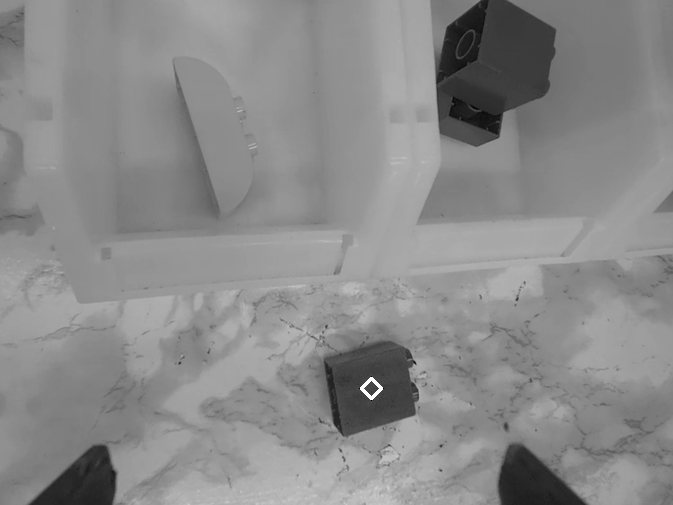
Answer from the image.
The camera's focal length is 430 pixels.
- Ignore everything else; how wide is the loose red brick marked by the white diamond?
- Approx. 4.1cm.
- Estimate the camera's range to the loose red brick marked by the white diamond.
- Approx. 20.7cm.
